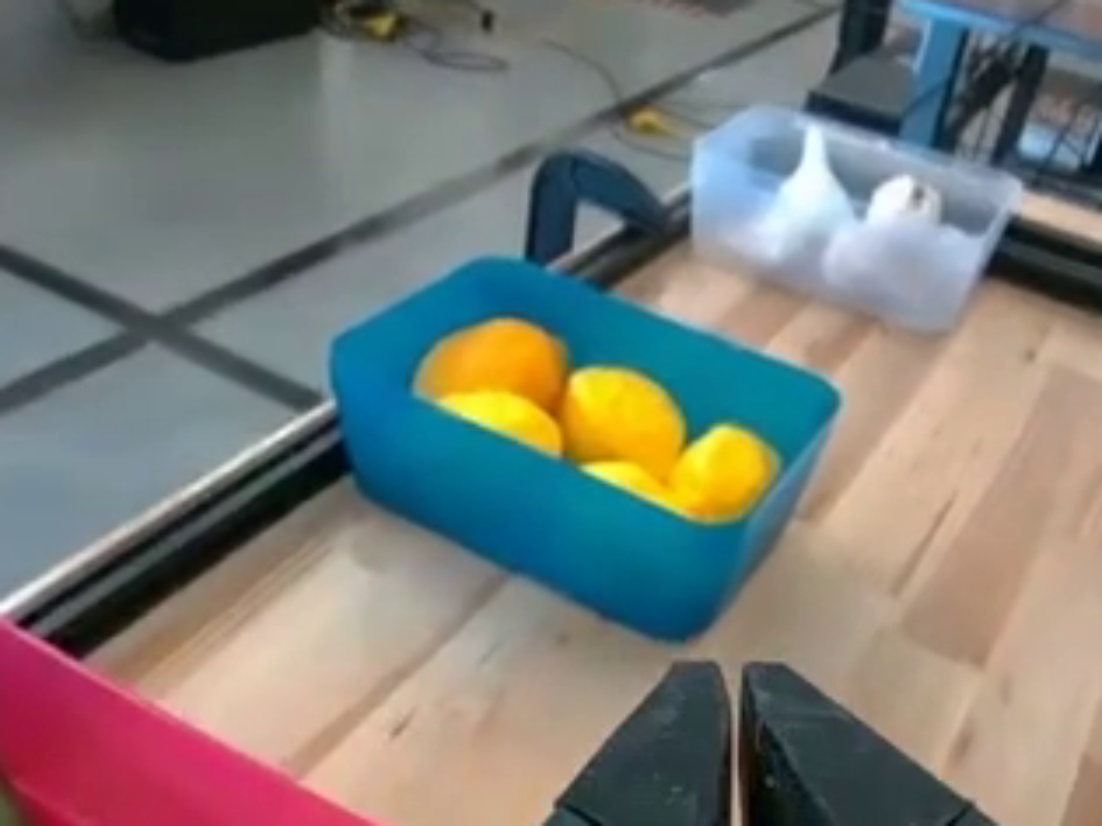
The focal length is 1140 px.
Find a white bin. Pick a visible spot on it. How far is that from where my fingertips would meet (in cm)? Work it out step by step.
Where the fingertips would meet: pixel (742, 722), depth ≈ 11.0 cm
White bin: pixel (897, 267), depth ≈ 66.7 cm
Ahead = object depth - fingertip depth = 66.7 - 11.0 = 55.7 cm
Right of the fingertips ≈ 14.3 cm
Down from the fingertips ≈ -17.0 cm
Straight-line distance = √(ahead² + right² + down²) = √(55.7² + 14.3² + (-17.0)²) = 60.0 cm
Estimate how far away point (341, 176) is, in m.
2.86
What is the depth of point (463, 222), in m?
2.75
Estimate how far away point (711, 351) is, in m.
0.50
